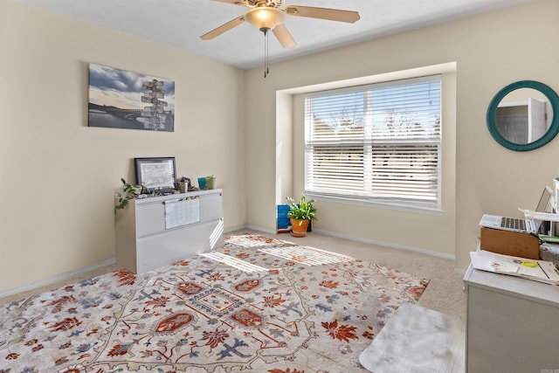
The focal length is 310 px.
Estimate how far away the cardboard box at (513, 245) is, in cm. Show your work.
Endpoints: (479, 238), (539, 247)
Actual span: about 34.9 cm
Apparent span = sqrt((539 - 479)^2 + (247 - 238)^2) = 61 px
Depth = focal length * actual span / apparent span = 310 * 34.9 / 61 = 177.4 cm
